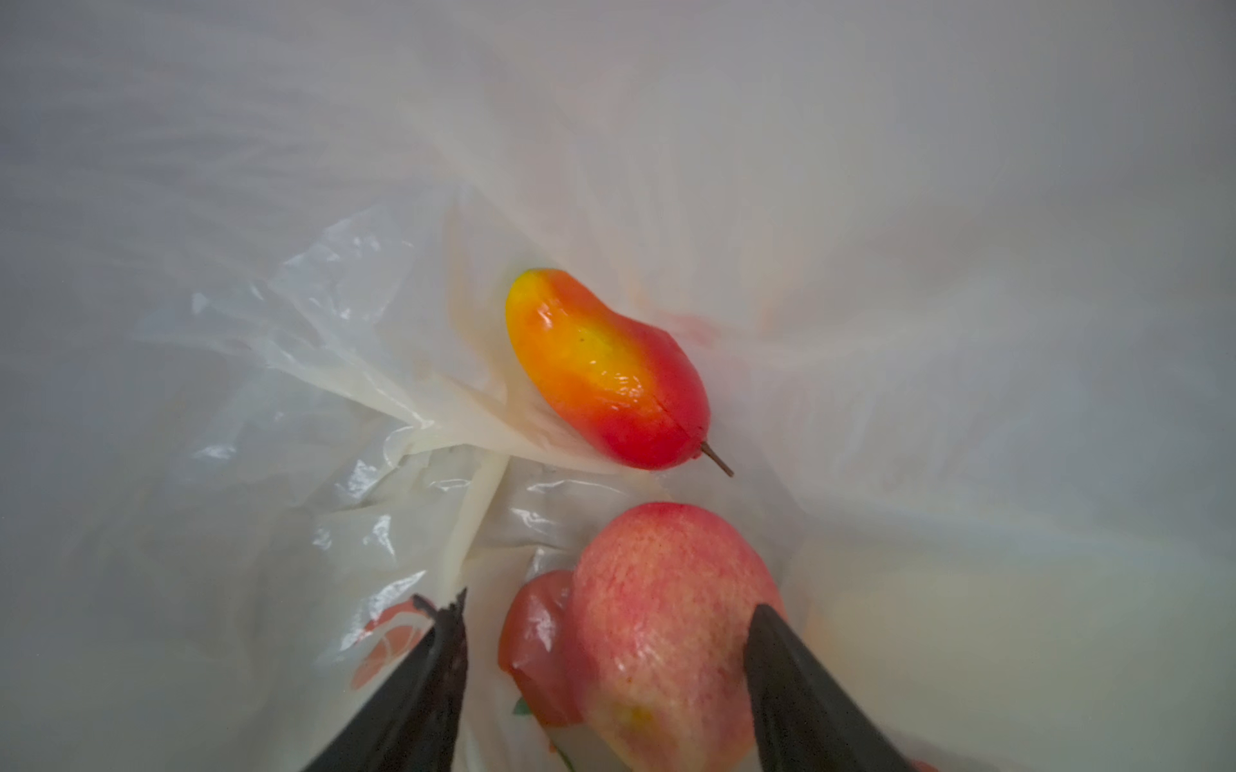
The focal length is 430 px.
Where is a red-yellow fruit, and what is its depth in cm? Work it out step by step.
Pixel: (671, 585)
Opposite edges: (568, 616), (742, 657)
Size in pixels = sqrt((742 - 568)**2 + (657 - 616)**2) = 179 px
Physical size ~ 4.1 cm
Depth = focal length * physical size / size in pixels = 430 * 4.1 / 179 = 9.8 cm
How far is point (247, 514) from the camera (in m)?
0.145
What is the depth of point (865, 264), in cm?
23.7
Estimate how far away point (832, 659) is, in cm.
15.4
